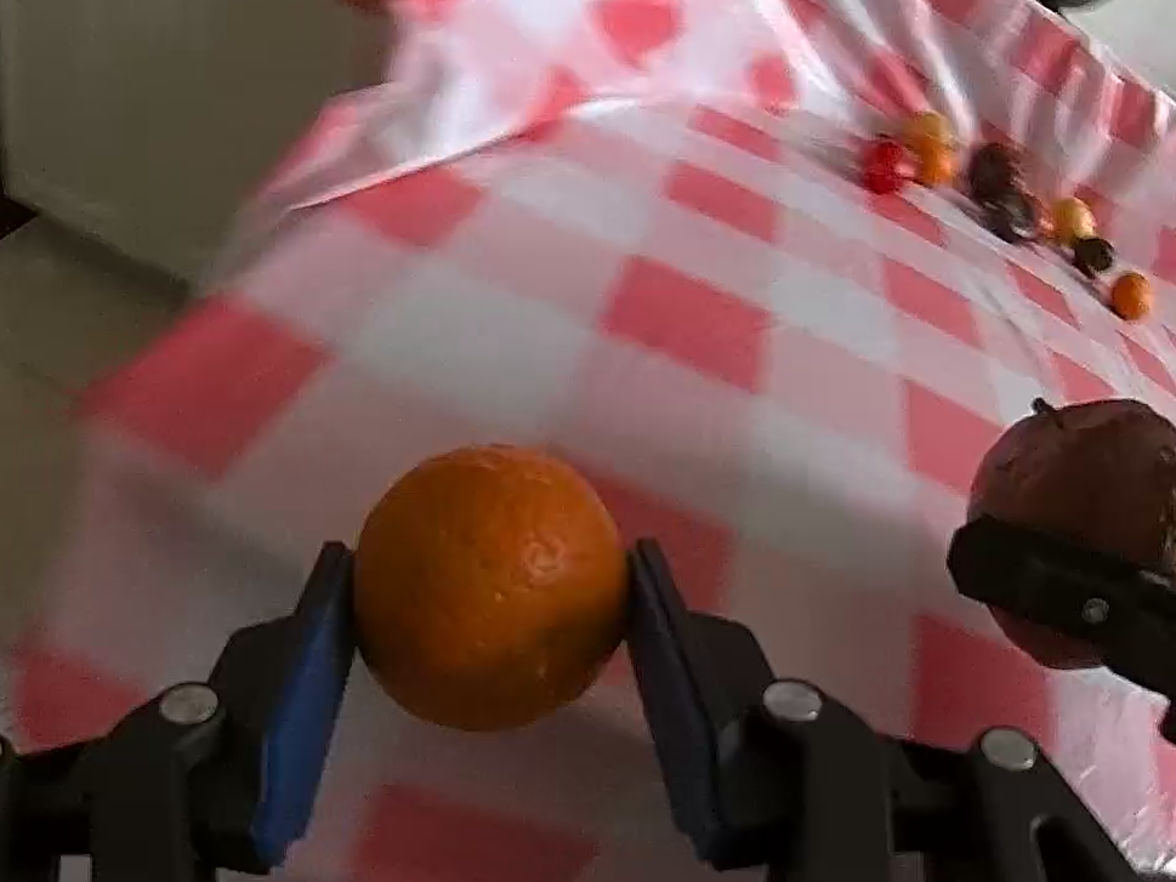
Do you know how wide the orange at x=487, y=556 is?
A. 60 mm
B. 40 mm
B
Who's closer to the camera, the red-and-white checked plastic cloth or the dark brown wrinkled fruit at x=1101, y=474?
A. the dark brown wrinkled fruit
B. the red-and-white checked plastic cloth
A
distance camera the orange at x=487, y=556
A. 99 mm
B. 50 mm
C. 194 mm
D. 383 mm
A
